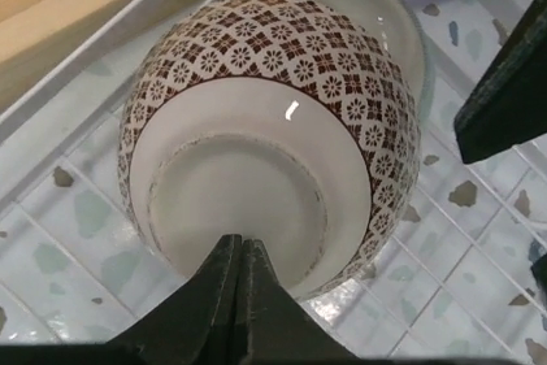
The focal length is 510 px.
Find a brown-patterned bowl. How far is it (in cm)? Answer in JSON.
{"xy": [269, 125], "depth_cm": 14.0}
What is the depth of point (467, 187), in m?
0.299
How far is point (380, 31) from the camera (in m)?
0.199
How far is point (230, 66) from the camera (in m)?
0.147
